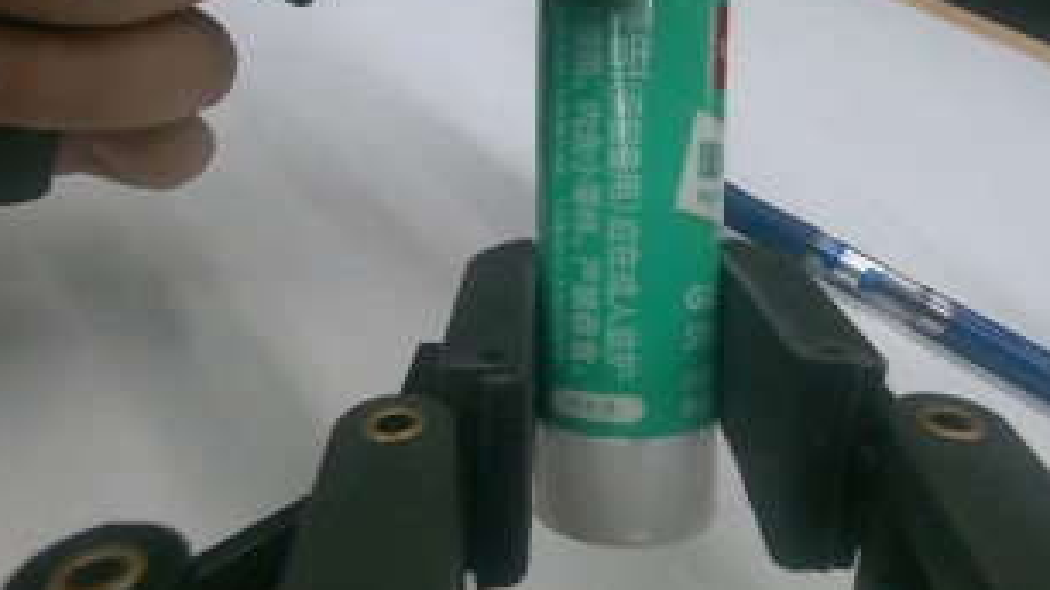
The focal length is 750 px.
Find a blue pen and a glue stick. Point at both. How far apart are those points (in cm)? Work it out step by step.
Blue pen: at (972, 334), depth ≈ 20.3 cm
Glue stick: at (633, 36), depth ≈ 7.7 cm
Offset in the image plane ≈ 11.7 cm
Depth offset = 20.3 - 7.7 = 12.6 cm
Total distance = √(offset in the image plane² + depth offset²) = √(11.7² + 12.6²) = 17.2 cm
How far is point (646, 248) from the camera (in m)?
0.081
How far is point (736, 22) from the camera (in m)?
0.383
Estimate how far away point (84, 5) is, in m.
0.121
